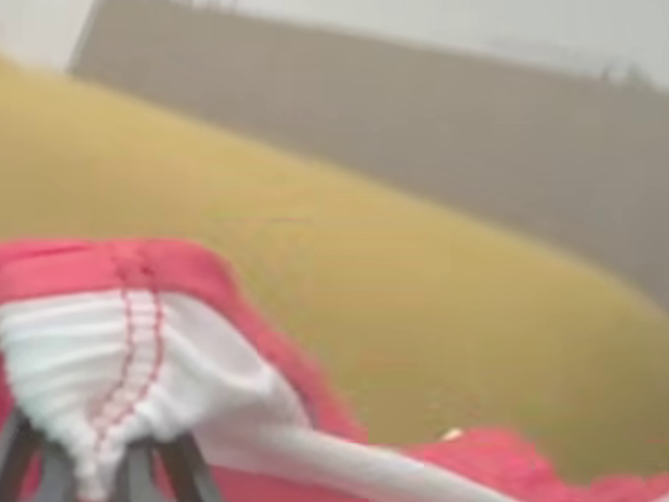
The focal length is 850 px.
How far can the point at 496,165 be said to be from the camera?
1.103 metres

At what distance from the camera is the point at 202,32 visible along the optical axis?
1518mm

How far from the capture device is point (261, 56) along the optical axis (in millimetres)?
1405

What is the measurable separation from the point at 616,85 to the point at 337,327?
18.22 inches

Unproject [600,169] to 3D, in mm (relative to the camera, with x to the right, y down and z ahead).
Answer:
(273, -84, 1026)

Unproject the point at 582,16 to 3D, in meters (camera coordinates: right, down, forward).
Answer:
(0.359, -0.350, 1.461)

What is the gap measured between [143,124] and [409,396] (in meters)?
0.578

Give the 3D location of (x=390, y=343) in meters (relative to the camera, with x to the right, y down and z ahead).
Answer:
(0.044, 0.078, 0.745)

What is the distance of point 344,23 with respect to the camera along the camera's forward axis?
1.710 metres

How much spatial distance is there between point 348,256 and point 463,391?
0.176 metres

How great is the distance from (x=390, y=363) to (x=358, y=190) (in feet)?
0.757

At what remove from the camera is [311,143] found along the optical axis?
4.236 feet

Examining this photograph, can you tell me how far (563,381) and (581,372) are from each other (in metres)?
0.016

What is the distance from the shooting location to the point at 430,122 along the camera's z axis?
1.180 metres

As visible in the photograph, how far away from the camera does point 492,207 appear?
108.8cm

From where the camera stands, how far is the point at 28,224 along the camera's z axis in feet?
3.693

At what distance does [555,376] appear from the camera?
696 mm

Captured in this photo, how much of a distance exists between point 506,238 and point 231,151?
0.338 meters
